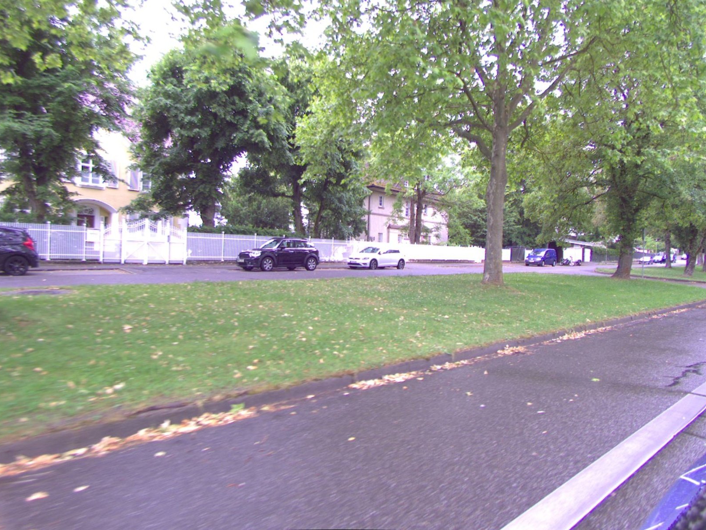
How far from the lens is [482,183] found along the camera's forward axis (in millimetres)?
20652

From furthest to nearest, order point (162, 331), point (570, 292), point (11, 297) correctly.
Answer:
point (570, 292) → point (11, 297) → point (162, 331)

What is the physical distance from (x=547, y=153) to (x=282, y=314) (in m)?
17.1

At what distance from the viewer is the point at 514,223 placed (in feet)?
180

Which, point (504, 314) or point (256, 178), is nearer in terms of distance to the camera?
point (504, 314)

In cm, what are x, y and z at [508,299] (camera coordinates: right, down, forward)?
(430, 93, 1231)

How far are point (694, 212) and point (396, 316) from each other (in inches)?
936

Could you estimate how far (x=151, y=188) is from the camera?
2516 centimetres

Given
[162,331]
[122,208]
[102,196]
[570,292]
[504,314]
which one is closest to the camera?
[162,331]

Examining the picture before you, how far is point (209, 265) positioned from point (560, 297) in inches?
624

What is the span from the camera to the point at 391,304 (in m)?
10.5

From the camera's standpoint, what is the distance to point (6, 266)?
13.2m

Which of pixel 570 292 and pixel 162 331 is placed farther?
pixel 570 292

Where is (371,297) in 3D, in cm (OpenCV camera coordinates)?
(48, 78, 1114)

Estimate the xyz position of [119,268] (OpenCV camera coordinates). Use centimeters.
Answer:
(-922, 12, 1706)

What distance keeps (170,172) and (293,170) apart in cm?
729

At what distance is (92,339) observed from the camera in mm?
5702

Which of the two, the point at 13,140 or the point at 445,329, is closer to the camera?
the point at 445,329

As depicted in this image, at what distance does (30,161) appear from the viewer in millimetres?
18633

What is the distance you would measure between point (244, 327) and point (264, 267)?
13178 millimetres

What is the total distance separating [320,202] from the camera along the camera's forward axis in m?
33.9

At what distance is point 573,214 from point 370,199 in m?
20.7

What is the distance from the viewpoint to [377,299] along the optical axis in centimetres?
1091
